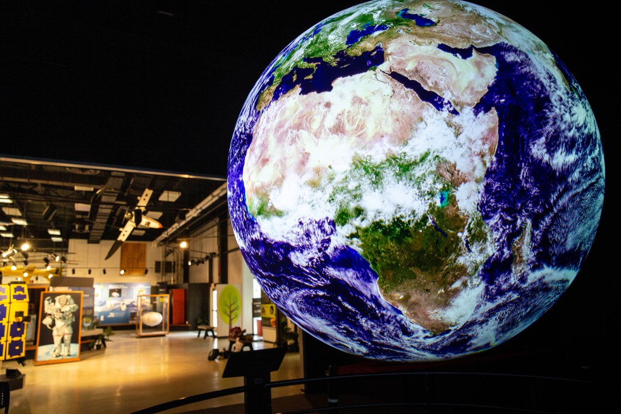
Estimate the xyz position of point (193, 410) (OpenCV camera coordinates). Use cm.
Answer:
(-172, 297, 607)

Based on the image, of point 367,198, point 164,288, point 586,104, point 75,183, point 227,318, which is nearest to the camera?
point 367,198

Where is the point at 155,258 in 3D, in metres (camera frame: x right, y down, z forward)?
(-9.33, 3.12, 24.97)

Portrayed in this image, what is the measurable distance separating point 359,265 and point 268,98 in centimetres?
60

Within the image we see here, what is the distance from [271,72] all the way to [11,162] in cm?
1098

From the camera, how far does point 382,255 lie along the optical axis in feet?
3.54

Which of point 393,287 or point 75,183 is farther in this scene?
point 75,183

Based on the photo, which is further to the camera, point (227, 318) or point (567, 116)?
point (227, 318)

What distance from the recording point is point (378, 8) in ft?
4.33

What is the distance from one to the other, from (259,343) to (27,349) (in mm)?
6930

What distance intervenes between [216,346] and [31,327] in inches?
228

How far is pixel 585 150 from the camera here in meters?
1.23

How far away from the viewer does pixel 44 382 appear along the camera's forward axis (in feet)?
27.9

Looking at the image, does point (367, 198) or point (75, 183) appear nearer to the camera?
point (367, 198)

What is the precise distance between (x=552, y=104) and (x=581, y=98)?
0.75 ft

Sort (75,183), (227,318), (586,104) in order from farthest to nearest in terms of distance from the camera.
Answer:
(227,318) → (75,183) → (586,104)

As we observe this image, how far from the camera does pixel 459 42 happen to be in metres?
1.17

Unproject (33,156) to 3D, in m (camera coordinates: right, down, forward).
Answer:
(-2.70, -0.49, 4.04)

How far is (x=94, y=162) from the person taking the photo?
167 inches

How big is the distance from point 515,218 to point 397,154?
1.17 feet

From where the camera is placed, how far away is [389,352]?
1289 millimetres

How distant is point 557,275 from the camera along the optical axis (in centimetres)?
121

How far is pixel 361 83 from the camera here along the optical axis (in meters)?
1.13
